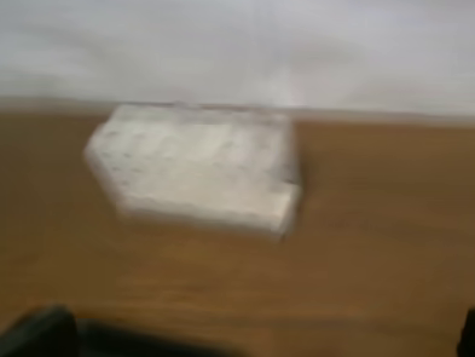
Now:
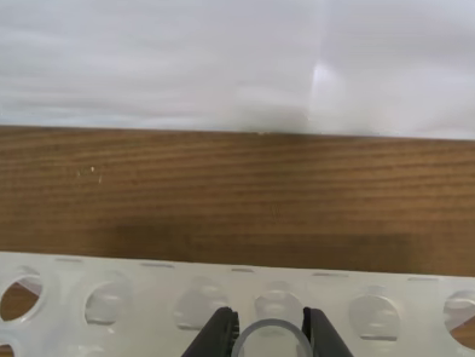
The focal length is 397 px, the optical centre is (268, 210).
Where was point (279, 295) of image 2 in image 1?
[203, 127]
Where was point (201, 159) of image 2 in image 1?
hidden
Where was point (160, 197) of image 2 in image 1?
hidden
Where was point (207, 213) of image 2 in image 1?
hidden
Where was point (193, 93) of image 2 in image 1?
[213, 88]
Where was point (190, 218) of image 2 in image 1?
hidden
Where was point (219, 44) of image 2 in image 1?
[222, 60]
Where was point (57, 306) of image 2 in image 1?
[127, 130]
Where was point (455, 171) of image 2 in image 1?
[352, 131]
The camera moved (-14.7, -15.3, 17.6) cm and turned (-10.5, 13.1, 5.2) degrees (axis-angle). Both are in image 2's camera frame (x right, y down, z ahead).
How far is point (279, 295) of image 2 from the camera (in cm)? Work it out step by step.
Match in image 1: (203, 127)
Lens distortion: small
With the camera's turn undone = (203, 127) rotated by (10.5, -13.1, -5.2) degrees = (85, 49)
Disparity in y = 49 - 295 = -246 px
Pixels from centre = 49 - 210 = -161 px
Depth = (focal length * move down - pixels from centre * move ahead) / disparity = (397 * (-15.3) - (-161) * 17.6) / (-246) = (-6074.1 - (-2833.6)) / (-246) = -3240.5 / (-246) = 13.2 cm
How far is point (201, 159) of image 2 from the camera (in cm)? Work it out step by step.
Match in image 1: hidden, so can't triangulate
Depth by eye ~ 27.4 cm
